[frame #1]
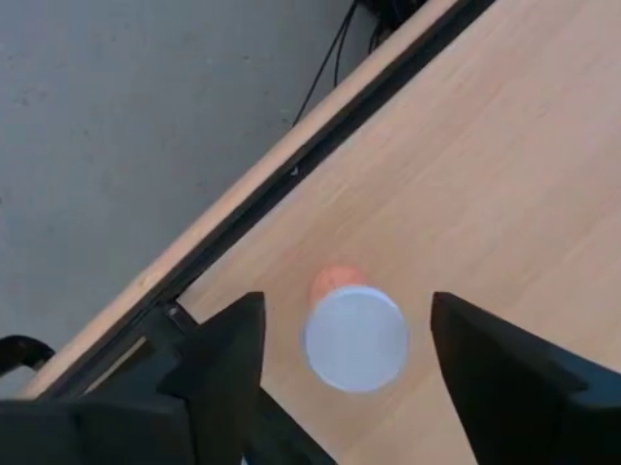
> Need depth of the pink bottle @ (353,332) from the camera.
around 101 millimetres
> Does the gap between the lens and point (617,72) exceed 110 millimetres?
yes
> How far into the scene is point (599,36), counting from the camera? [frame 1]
around 154 millimetres
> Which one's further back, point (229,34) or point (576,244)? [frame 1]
point (229,34)
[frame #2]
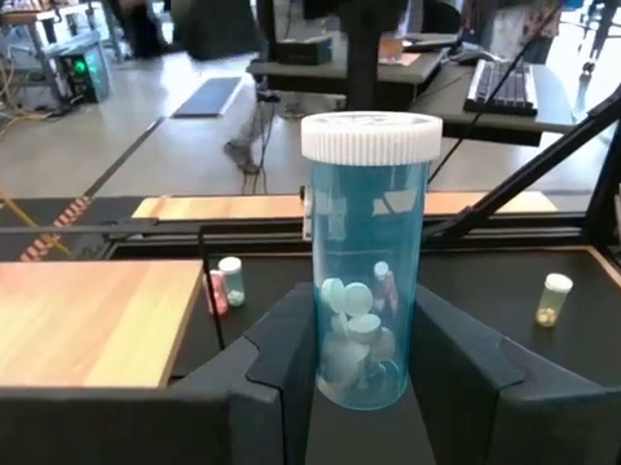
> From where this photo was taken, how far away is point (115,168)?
around 2886 millimetres
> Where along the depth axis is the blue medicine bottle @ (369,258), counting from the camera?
around 83 millimetres
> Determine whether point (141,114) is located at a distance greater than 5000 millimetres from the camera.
no
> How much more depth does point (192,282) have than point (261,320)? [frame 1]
around 82 millimetres
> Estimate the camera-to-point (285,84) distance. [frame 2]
around 1070 millimetres
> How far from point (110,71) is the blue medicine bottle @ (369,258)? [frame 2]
around 5828 millimetres
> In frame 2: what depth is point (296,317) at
around 85 millimetres
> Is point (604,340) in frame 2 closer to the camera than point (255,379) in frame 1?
no
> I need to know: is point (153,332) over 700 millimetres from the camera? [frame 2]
no
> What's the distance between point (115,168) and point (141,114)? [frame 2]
around 1123 millimetres
